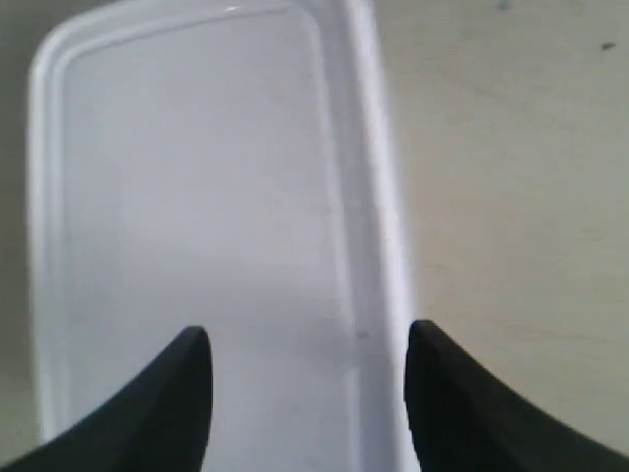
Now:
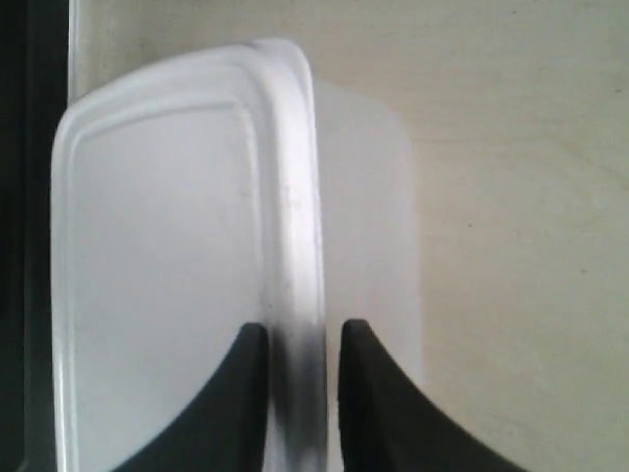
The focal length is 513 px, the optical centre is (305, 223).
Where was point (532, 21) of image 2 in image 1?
[429, 12]
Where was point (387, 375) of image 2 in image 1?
on the gripper
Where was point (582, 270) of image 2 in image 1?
[472, 160]
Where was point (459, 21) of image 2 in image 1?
[380, 12]
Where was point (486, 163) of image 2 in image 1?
[405, 101]
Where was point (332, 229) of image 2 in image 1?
[285, 163]
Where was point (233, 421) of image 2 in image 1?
on the gripper
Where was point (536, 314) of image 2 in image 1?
[445, 194]
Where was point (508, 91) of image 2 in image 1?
[416, 55]
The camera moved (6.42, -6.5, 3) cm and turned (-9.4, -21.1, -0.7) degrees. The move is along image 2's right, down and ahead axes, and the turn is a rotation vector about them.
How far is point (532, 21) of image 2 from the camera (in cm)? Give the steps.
Match in image 1: (429, 12)
Lens distortion: small
Corrected for the turn = (429, 12) rotated by (9.4, 21.1, 0.7) degrees = (691, -147)
Disparity in y = -147 − 21 = -168 px
Pixels from centre = -147 − 223 = -370 px
Depth = (focal length × move down − pixels from centre × move ahead) / disparity = (513 × (-6.5) − (-370) × 3) / (-168) = (-3334.5 − (-1110)) / (-168) = -2224.5 / (-168) = 13.2 cm
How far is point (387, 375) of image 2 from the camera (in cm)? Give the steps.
Match in image 1: it moves with the camera, so can't triangulate
Depth by eye ≈ 9.1 cm
